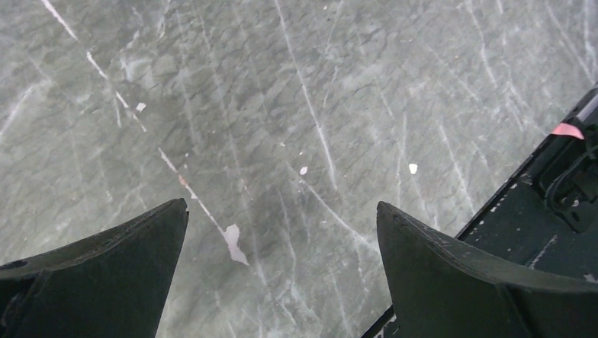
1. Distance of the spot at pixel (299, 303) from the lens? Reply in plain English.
I'd estimate 25.6 cm.
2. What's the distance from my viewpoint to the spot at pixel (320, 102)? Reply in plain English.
Looks like 30.3 cm.
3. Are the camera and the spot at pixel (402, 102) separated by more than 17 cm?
yes
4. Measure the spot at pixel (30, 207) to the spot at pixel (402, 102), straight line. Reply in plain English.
Around 32.1 cm.
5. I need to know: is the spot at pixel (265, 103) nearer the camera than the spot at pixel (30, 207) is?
no
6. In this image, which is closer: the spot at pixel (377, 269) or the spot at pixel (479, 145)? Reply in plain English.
The closer one is the spot at pixel (377, 269).
